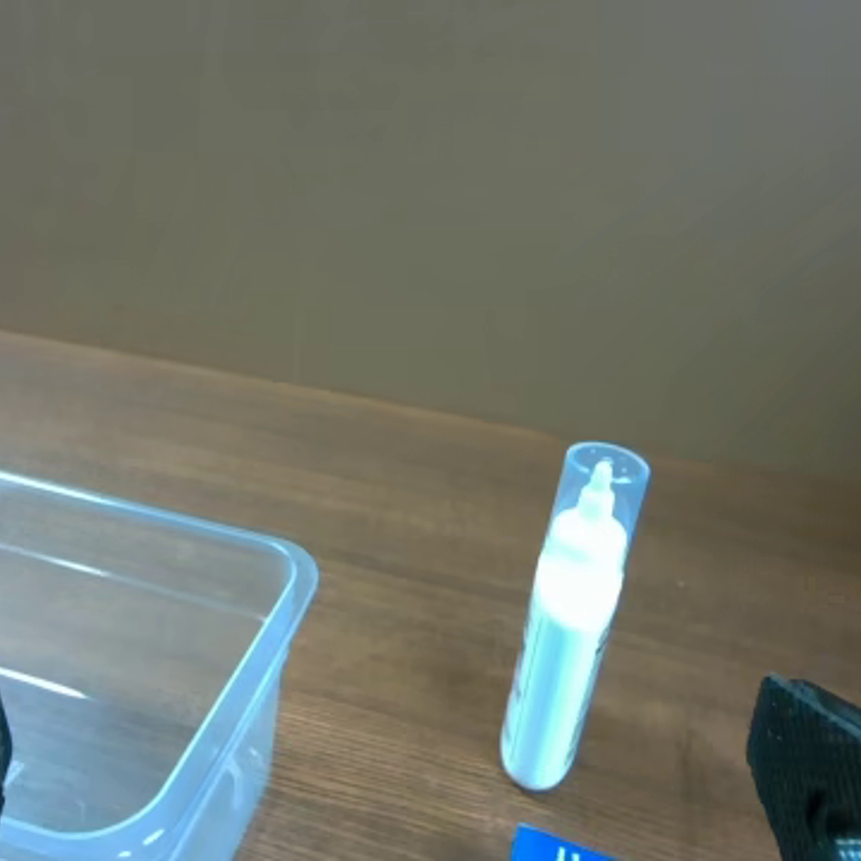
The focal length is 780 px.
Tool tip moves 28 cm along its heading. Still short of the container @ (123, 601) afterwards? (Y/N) N
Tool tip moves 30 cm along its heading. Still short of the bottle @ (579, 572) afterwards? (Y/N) N
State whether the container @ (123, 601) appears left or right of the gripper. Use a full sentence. Horizontally, the container @ (123, 601) is offset from the gripper to the left.
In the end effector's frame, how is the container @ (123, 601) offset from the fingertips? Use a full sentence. In the end effector's own frame, reaching the container @ (123, 601) takes a move of 11.1 cm left, 11.9 cm down and 17.8 cm forward.
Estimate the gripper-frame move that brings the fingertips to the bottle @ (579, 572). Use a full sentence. Using the gripper's own axes, the move from the fingertips to the bottle @ (579, 572) is 6.2 cm right, 8.8 cm down and 15.5 cm forward.
